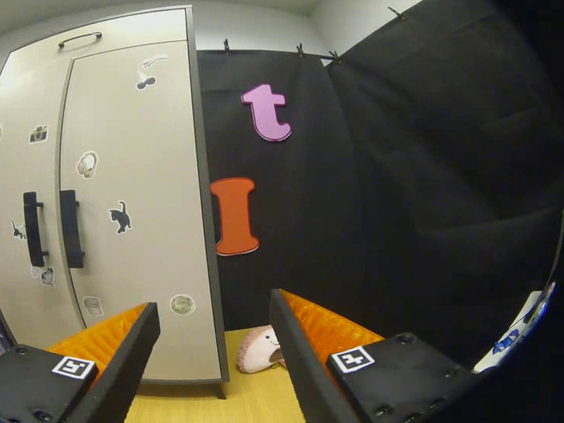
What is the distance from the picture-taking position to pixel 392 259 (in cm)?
97.3

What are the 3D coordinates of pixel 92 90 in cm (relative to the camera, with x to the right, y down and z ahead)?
(-31.4, -24.3, 28.7)

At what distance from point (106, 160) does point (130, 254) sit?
0.172 meters

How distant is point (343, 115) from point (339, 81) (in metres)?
0.195

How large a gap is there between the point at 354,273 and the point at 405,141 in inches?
25.99

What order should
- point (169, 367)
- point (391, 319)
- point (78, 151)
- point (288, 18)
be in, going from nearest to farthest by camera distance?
1. point (78, 151)
2. point (169, 367)
3. point (391, 319)
4. point (288, 18)

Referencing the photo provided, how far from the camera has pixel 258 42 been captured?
4.055ft

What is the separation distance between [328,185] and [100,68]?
2.909 feet

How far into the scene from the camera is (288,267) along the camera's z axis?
97.5cm

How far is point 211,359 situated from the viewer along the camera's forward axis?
0.376 meters

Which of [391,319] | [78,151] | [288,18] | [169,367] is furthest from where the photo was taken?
[288,18]

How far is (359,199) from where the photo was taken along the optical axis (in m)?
1.056

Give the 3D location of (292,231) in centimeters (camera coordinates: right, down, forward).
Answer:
(4.1, 8.9, 96.0)

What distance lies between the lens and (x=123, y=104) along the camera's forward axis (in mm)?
309

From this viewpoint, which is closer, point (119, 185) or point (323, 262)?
point (119, 185)

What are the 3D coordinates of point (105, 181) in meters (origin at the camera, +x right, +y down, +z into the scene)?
(-0.263, -0.050, 0.300)

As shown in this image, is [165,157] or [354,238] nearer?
[165,157]

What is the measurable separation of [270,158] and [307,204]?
0.248 meters

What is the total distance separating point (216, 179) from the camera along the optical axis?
834 mm

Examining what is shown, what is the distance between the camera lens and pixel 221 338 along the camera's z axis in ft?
1.244

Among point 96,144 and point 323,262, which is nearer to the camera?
point 96,144

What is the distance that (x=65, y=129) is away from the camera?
0.886ft

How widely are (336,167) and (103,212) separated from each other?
0.884m
